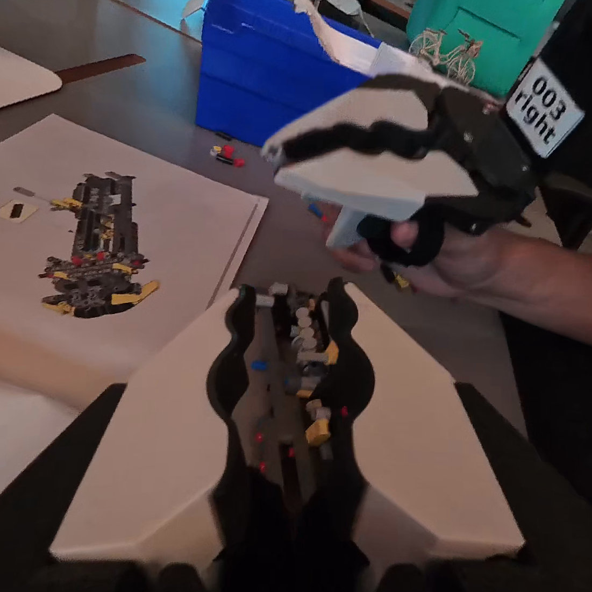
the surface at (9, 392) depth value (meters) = 0.178
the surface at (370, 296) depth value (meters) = 0.351
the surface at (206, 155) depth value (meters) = 0.433
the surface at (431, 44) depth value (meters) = 1.166
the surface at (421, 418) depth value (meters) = 0.084
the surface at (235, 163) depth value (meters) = 0.435
